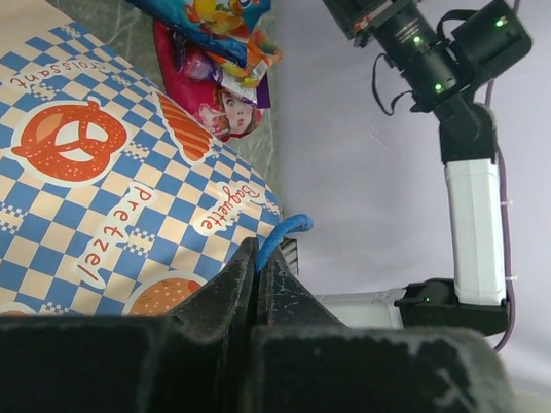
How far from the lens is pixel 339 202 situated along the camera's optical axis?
90.0 centimetres

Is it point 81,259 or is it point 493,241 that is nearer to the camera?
point 81,259

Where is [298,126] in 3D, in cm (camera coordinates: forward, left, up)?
(90.2, -5.2, 17.9)

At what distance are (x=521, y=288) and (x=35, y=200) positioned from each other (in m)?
0.855

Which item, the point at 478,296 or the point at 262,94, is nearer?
the point at 478,296

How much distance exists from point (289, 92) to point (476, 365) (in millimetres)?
898

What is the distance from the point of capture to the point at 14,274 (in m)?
0.175

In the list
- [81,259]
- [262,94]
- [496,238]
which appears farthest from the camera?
[262,94]

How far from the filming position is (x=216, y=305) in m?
0.085

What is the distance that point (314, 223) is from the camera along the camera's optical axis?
0.946 metres

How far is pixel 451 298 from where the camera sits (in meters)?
0.513

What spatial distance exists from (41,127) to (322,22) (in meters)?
0.744

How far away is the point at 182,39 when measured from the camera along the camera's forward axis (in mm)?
549

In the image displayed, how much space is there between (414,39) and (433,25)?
338 millimetres

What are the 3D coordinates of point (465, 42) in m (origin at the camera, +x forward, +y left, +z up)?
(0.425, -0.205, 0.177)

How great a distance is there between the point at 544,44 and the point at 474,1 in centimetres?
13.7

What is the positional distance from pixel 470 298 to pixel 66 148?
471 mm

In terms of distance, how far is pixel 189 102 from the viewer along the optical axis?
0.571 metres

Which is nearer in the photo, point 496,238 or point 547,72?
point 496,238

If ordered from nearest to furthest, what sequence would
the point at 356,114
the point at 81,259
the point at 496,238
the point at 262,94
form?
1. the point at 81,259
2. the point at 496,238
3. the point at 262,94
4. the point at 356,114

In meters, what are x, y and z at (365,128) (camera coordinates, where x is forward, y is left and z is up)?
(0.829, -0.186, 0.161)

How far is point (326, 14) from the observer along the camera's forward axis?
80.9cm

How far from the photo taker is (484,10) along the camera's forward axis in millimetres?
414
